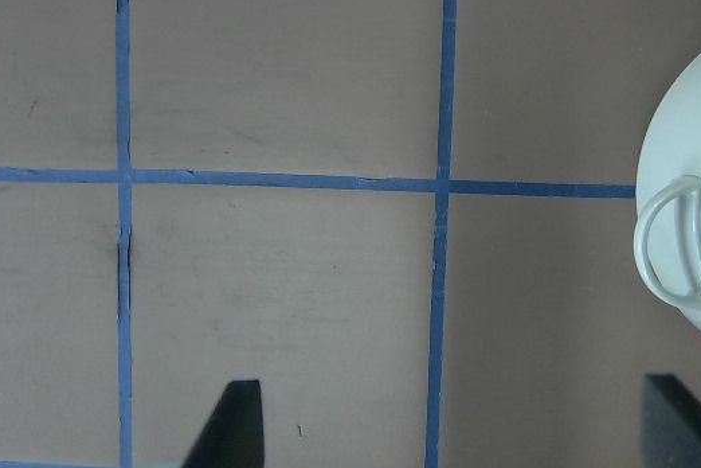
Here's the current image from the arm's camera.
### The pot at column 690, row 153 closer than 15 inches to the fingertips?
yes

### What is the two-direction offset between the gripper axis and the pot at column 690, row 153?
right by 6.1 inches, up by 1.8 inches

